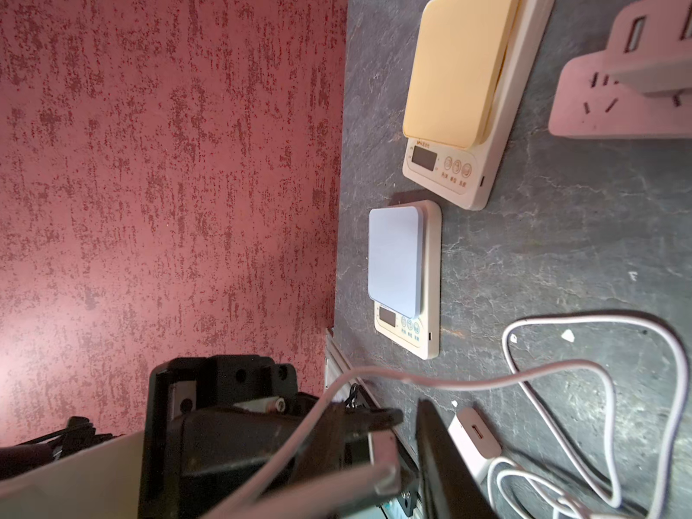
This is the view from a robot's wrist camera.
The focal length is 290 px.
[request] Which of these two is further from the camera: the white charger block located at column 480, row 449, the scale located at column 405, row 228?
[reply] The scale
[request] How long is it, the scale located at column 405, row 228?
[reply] 0.175 metres
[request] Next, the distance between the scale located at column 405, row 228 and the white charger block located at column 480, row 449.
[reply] 0.221 metres
